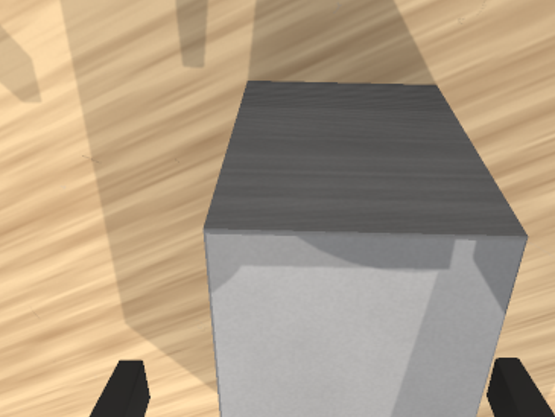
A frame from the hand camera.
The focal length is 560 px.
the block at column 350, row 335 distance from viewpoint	0.097 m.
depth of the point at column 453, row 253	0.087 m.
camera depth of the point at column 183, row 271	0.186 m.
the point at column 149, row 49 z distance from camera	0.151 m.
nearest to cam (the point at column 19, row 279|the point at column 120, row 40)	The point at column 120, row 40.
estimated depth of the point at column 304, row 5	0.144 m.
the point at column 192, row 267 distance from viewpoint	0.185 m.
